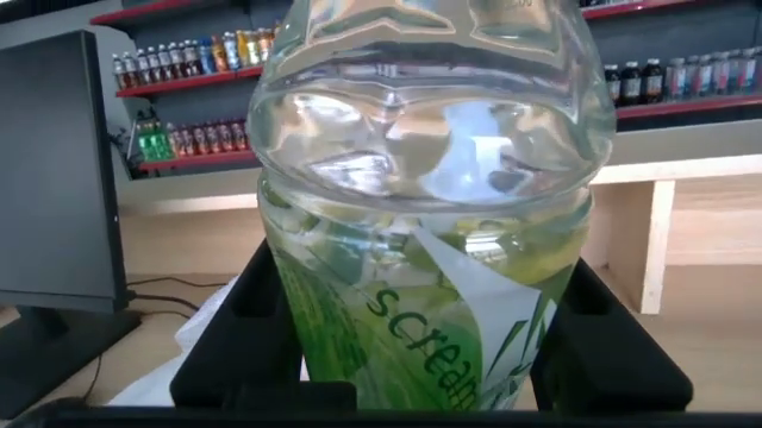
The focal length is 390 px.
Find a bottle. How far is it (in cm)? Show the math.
Position in the image: (651, 70)
Edge pixels: (652, 58), (652, 102)
Size in the image = 102 - 58 = 44 px
True size ≈ 16.8 cm
Depth = focal length · true size / size in the image = 390 · 16.8 / 44 = 148.9 cm
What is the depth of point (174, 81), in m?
1.80
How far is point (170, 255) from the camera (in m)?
0.64
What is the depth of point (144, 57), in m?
1.77
